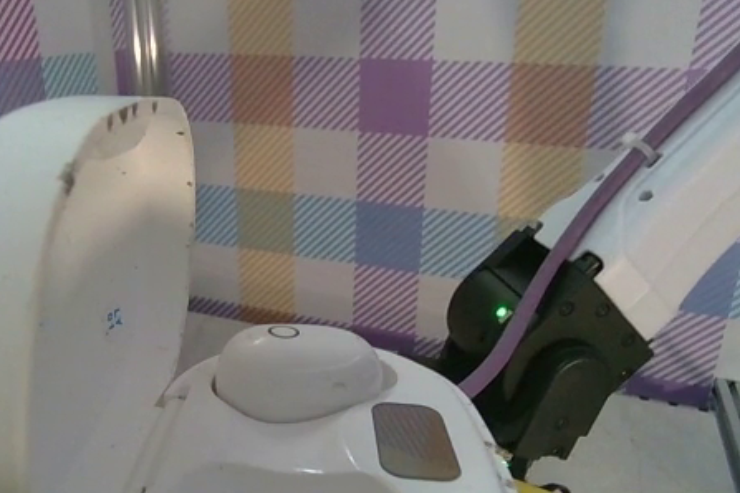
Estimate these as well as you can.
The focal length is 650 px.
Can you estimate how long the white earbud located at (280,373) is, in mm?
21 millimeters
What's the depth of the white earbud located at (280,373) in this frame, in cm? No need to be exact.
8 centimeters
